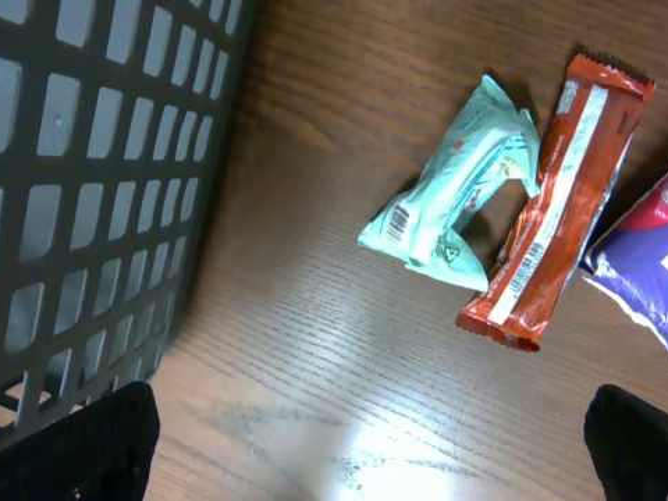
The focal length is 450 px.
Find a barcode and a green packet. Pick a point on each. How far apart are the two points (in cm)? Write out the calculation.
Barcode: at (536, 249), depth ≈ 26.0 cm
Green packet: at (486, 152), depth ≈ 23.9 cm
Gap in the image plane ≈ 6.2 cm
Depth gap = 26.0 − 23.9 = 2.1 cm
Straight-line distance = √(gap in the image plane² + depth gap²) = √(6.2² + 2.1²) = 6.5 cm
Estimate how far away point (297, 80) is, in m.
0.295
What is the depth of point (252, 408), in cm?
33.4
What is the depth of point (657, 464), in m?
0.074
